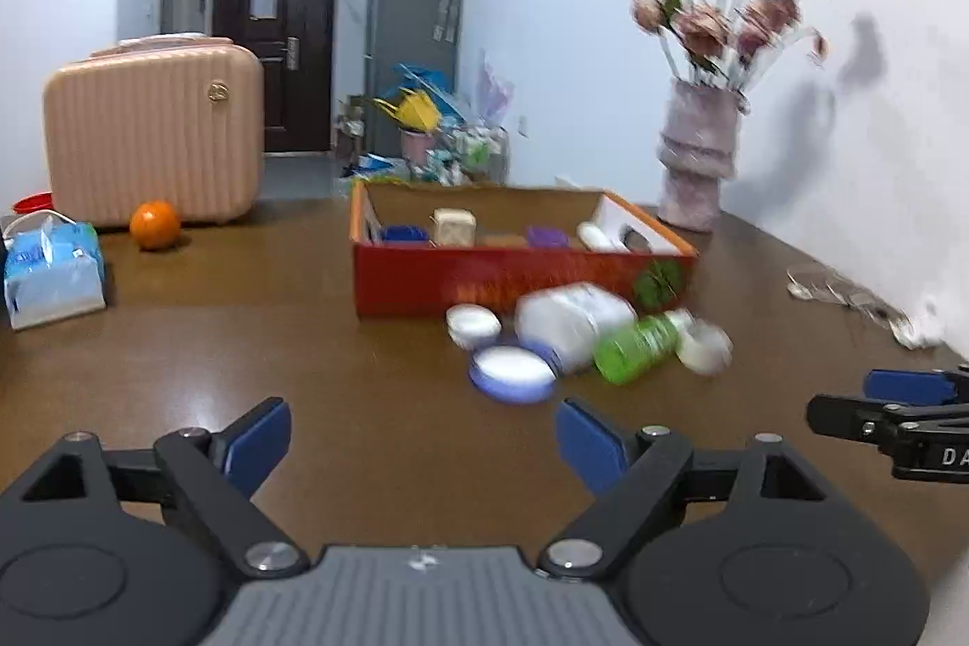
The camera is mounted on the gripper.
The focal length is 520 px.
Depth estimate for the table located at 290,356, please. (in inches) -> Roughly 15.1 in
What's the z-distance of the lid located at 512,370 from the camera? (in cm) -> Roughly 36.7 cm
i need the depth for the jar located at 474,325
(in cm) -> Roughly 41.1 cm
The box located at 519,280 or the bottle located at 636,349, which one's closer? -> The bottle
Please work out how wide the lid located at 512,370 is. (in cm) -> Roughly 6.3 cm
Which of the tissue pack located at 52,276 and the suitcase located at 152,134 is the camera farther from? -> The suitcase
